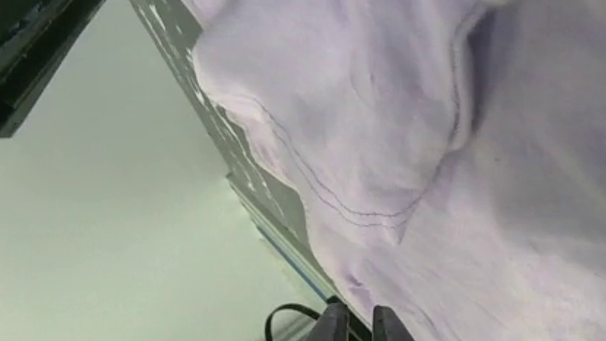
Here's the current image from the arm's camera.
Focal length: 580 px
How far am I from the lavender cloth @ (x=537, y=101), measured at the fingertips? Answer in inches.
2.7 inches
